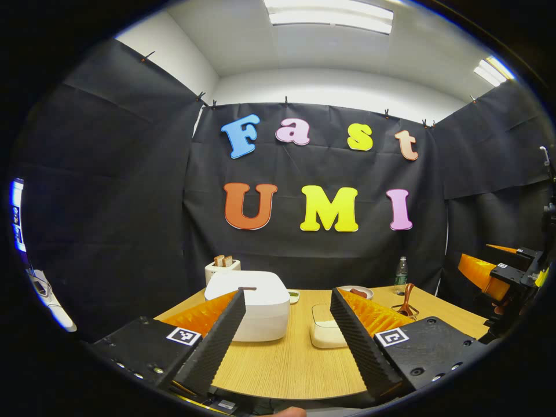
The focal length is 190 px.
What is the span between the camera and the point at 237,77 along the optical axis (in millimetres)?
2057

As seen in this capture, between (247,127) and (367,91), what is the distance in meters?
1.46

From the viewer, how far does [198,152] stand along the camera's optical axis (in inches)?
45.51

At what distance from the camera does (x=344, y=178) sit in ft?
3.57

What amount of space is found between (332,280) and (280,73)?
2755 millimetres

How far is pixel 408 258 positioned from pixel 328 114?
1.28 m

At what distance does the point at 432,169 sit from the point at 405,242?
2.278 ft

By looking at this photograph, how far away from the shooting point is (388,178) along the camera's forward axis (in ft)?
3.43

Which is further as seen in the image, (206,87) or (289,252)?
(206,87)

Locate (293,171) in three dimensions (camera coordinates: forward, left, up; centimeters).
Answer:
(111.9, -9.6, 25.9)

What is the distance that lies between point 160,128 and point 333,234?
1298 mm

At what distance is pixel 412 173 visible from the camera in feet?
3.34

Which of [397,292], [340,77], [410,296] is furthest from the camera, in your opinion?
[340,77]

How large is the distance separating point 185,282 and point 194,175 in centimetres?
79.2

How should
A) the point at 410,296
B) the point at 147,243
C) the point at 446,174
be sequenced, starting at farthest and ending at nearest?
1. the point at 446,174
2. the point at 147,243
3. the point at 410,296

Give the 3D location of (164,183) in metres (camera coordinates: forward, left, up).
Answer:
(0.944, 0.683, 0.166)

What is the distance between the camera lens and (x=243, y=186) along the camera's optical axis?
3.722 feet

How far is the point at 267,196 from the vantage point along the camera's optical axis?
110.6 centimetres

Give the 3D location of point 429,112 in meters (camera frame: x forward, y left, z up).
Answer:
(1.257, -1.647, 1.255)

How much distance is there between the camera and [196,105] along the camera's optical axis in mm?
1128

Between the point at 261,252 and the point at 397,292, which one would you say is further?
the point at 261,252

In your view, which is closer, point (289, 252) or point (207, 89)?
point (289, 252)

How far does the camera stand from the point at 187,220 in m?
1.09
